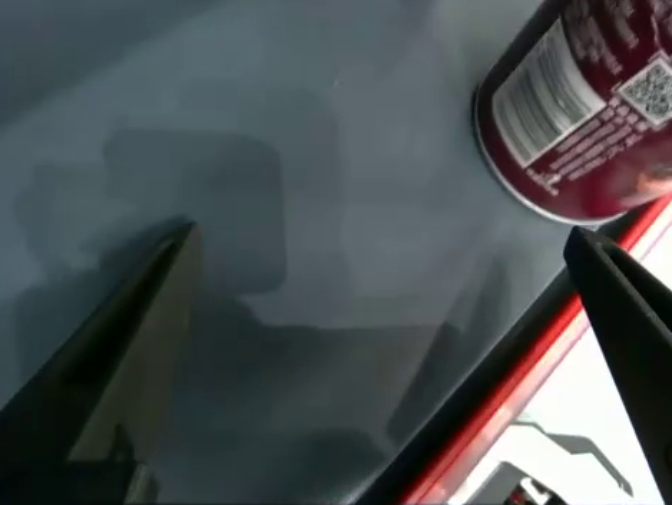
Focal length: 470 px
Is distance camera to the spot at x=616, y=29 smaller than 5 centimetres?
No.
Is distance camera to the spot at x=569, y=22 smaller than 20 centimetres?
Yes.
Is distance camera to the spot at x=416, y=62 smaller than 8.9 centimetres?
No.
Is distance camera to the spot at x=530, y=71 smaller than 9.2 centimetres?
No.
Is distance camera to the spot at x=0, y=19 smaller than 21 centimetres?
Yes.
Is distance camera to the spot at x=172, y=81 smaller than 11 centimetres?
No.
